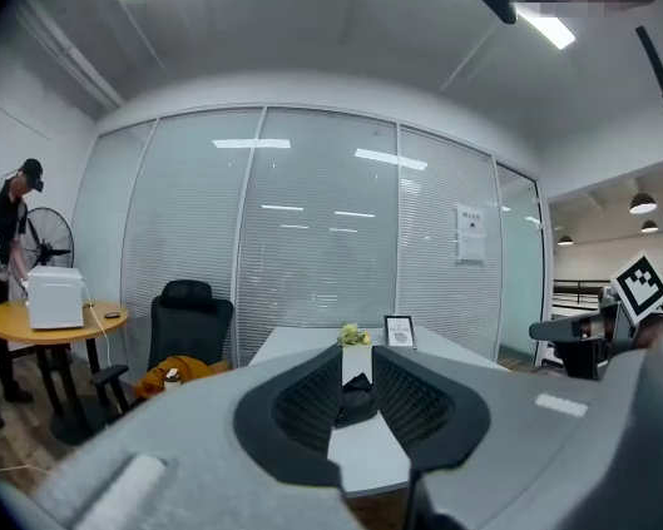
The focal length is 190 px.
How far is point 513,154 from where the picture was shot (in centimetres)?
144.9

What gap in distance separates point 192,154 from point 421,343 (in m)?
2.06

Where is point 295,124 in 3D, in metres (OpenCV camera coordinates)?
(-0.309, -1.081, 1.259)

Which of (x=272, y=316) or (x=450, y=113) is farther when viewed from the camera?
(x=450, y=113)

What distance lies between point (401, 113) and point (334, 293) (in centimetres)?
167.2

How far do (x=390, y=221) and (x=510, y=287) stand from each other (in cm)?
152.0

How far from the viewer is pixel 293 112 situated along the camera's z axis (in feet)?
4.14

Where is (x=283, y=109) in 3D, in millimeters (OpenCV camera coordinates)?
(-419, -1242, 1255)

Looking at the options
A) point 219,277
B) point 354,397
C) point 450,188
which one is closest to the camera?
point 354,397

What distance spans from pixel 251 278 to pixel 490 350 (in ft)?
7.02

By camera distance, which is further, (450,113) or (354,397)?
(450,113)

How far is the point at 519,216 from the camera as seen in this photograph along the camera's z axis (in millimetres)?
1483

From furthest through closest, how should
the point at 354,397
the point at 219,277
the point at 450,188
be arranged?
the point at 450,188
the point at 219,277
the point at 354,397

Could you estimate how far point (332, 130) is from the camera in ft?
4.20

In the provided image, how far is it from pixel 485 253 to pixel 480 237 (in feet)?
0.52

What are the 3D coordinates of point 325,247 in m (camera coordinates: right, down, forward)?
(-0.043, -0.116, 1.254)

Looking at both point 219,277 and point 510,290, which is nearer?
point 219,277

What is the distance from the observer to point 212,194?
120.4 centimetres

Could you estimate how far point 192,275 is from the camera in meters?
1.18

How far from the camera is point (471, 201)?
1.36 m

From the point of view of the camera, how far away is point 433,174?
52.56 inches

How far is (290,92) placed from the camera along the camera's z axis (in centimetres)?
126.3

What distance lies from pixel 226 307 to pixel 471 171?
7.566ft
